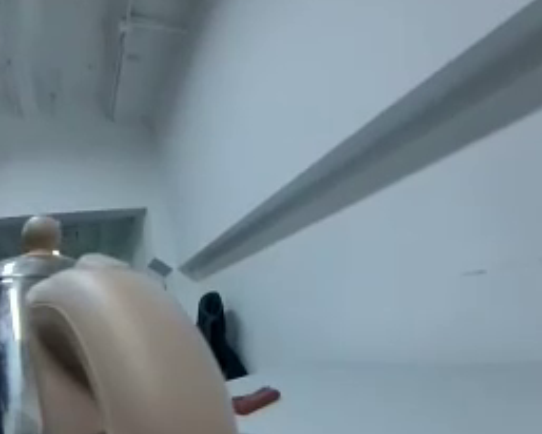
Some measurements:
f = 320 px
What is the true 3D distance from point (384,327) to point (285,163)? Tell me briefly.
Roughly 0.73 m in a straight line.
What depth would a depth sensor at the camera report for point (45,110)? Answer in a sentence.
Its depth is about 2.55 m.
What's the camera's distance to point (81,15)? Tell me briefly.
Depth: 1.94 m.
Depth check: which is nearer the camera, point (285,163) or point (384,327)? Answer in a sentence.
Point (384,327) is closer to the camera.
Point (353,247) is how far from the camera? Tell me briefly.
Depth: 1.25 m.
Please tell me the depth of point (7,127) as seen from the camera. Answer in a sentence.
It's 2.30 m away.
